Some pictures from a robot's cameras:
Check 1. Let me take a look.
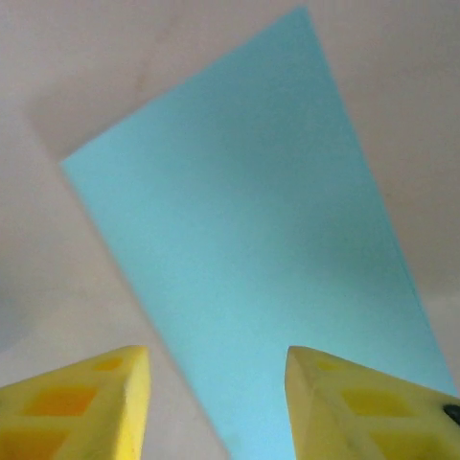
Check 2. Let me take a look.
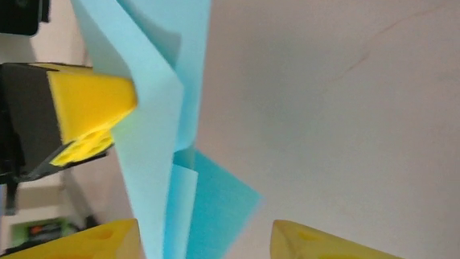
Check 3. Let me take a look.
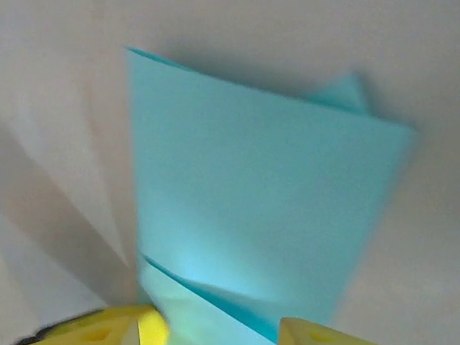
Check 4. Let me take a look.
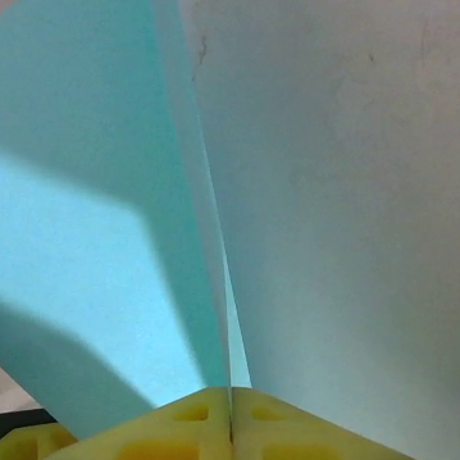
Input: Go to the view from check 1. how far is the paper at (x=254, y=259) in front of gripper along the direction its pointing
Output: 4 cm
